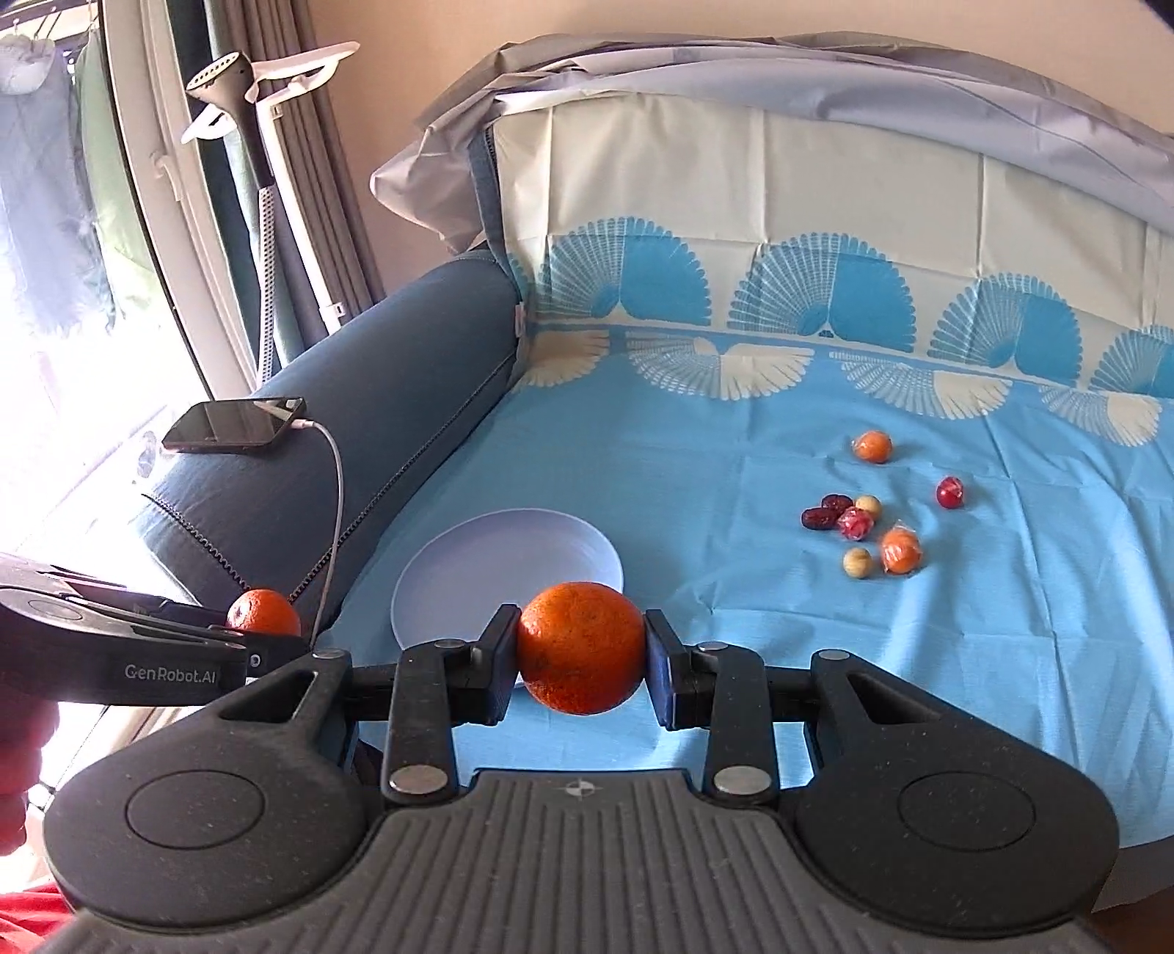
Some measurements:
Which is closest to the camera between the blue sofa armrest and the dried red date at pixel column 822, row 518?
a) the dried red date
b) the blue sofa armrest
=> a) the dried red date
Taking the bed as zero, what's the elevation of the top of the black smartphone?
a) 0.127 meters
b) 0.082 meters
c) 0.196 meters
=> c) 0.196 meters
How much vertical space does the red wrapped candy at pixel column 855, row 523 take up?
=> 0.021 meters
